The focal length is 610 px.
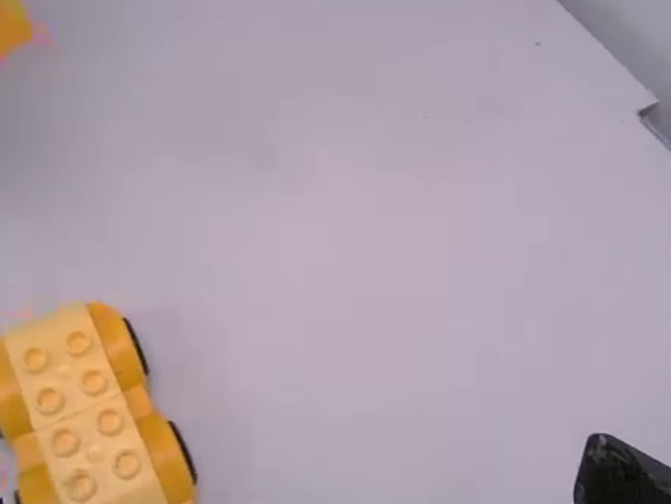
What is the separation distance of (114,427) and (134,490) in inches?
0.86

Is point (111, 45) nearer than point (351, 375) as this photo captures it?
No

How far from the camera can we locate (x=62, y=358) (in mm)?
207

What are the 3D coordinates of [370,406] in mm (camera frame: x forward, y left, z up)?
(271, -15, -68)

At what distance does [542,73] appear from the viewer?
1.394 ft

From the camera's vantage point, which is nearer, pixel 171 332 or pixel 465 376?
pixel 171 332

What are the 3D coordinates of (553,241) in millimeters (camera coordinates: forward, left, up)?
(349, -121, 6)

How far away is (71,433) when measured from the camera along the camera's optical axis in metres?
0.195

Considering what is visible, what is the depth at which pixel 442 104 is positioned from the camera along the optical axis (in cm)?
38.3

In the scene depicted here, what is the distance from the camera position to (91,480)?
190 millimetres

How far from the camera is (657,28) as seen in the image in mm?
449

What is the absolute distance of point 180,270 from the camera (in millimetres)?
280

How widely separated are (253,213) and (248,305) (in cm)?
5.2

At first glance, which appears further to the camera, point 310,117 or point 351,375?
point 310,117

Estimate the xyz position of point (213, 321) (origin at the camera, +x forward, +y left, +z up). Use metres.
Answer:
(0.272, 0.056, -0.032)

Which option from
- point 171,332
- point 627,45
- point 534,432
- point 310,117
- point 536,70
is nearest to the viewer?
point 171,332

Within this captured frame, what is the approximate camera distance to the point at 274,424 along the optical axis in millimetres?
256

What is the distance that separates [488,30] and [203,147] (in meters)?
0.234

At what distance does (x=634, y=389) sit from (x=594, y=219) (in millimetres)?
102

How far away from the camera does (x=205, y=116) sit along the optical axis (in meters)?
0.330

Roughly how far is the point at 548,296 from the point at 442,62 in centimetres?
17.1

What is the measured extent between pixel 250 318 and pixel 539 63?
285 mm

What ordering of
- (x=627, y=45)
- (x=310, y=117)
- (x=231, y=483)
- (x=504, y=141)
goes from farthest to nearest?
(x=627, y=45)
(x=504, y=141)
(x=310, y=117)
(x=231, y=483)
